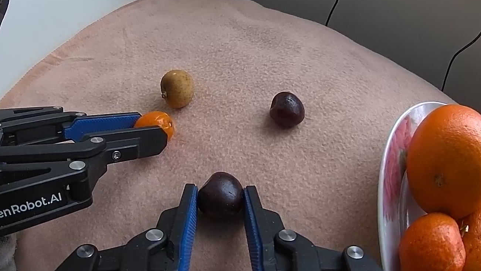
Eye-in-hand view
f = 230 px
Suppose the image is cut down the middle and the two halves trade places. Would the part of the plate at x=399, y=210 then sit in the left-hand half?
Yes
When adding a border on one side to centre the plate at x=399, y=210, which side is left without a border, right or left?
Left
